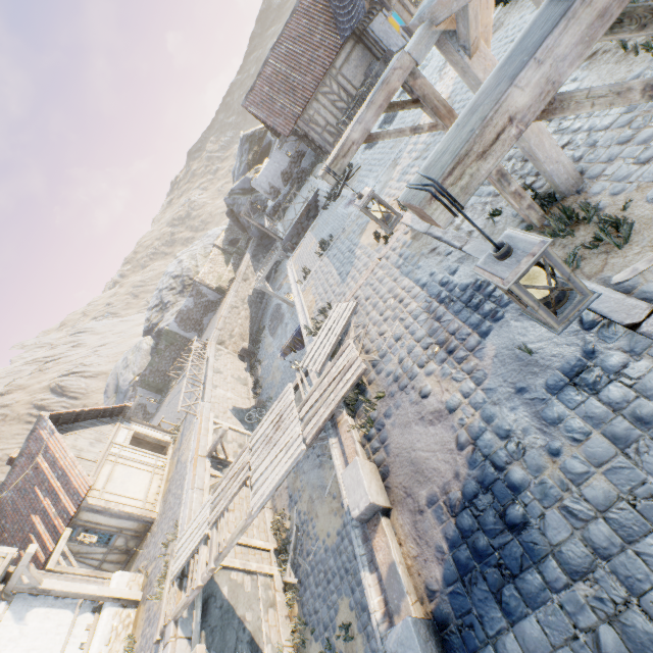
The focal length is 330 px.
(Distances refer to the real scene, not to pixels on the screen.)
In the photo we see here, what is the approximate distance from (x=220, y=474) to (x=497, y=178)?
13.6 metres

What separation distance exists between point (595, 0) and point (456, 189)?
2.63 feet

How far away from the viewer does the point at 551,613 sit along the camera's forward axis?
272cm

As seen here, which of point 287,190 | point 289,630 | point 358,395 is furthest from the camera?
point 287,190

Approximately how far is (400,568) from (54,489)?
1589cm

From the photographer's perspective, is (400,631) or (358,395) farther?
(358,395)

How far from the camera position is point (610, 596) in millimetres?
2500

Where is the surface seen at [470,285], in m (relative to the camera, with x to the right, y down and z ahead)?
(2.35, -0.67, 5.31)

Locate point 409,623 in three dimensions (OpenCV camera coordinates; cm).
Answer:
(82, 292, 320)

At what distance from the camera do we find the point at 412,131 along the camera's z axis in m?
3.89

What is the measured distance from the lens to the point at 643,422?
2.82m

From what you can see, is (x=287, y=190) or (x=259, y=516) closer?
(x=259, y=516)

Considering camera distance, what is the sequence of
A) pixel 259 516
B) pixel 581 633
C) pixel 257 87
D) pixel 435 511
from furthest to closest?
pixel 257 87, pixel 259 516, pixel 435 511, pixel 581 633

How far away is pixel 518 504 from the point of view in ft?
10.8

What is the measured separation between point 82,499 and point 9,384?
72041 millimetres

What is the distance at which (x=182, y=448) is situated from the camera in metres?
16.4

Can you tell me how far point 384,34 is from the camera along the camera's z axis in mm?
15773

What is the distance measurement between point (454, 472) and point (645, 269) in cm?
300

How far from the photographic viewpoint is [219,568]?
978 cm

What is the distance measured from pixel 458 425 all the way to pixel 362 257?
612cm

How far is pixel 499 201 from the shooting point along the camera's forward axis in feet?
18.7

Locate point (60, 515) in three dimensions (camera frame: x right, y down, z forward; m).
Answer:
(-10.66, 7.59, 13.09)
